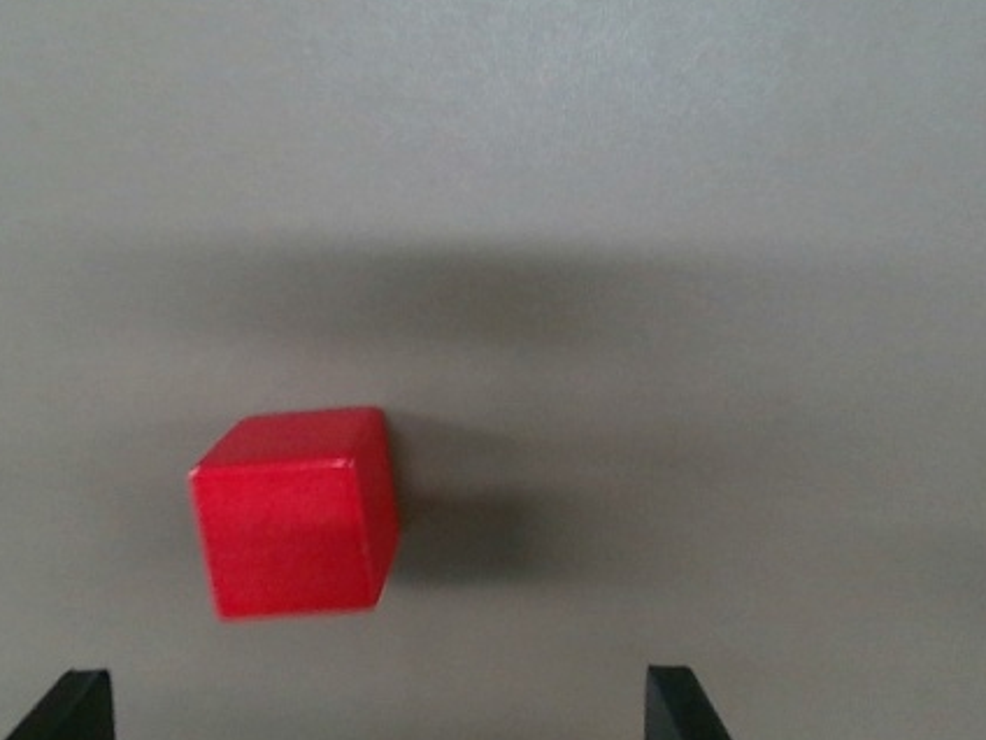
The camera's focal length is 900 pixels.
- jaw alignment to the red block at pixel column 294, row 513: left: 0.031 meters, up: 0.007 meters
- the red block at pixel column 294, row 513 depth along approach from the jaw tips: 0.095 meters
